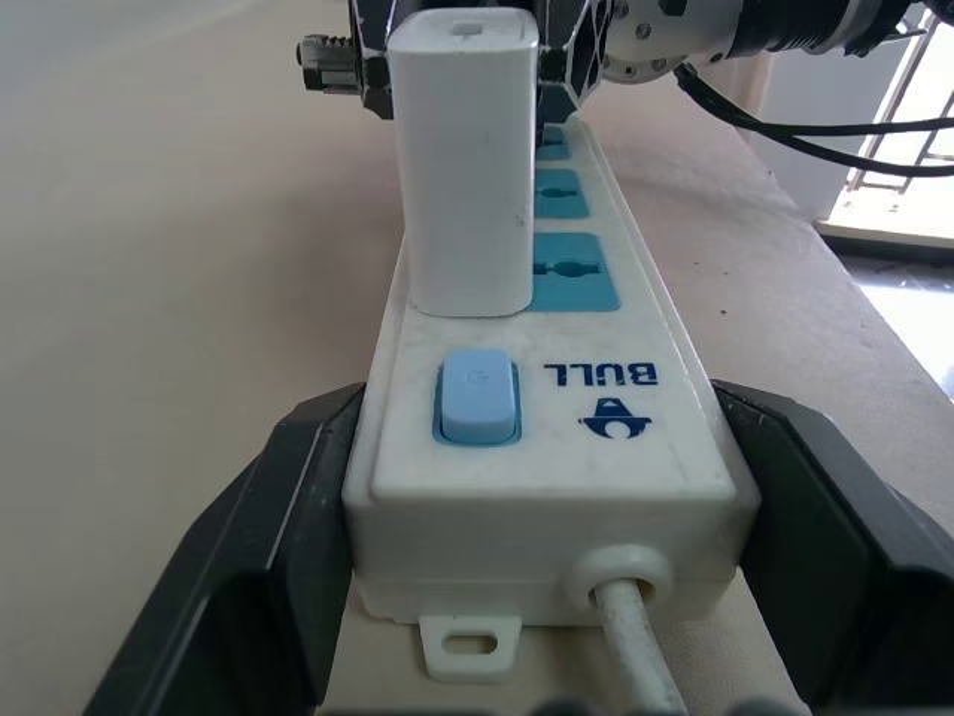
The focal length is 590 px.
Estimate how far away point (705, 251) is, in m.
0.218
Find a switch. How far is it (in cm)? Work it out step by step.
Position in the image: (474, 400)
Edges: (437, 397), (517, 397)
Apparent span = 517 − 437 = 80 px
Real span ≈ 1.2 cm
Depth = focal length × real span / apparent span = 590 × 1.2 / 80 = 8.8 cm
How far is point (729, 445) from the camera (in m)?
0.085
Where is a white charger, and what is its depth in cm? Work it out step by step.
Position in the image: (464, 166)
Edges: (398, 162), (534, 162)
Apparent span = 534 − 398 = 136 px
Real span ≈ 2.2 cm
Depth = focal length × real span / apparent span = 590 × 2.2 / 136 = 9.5 cm
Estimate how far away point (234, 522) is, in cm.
6.5
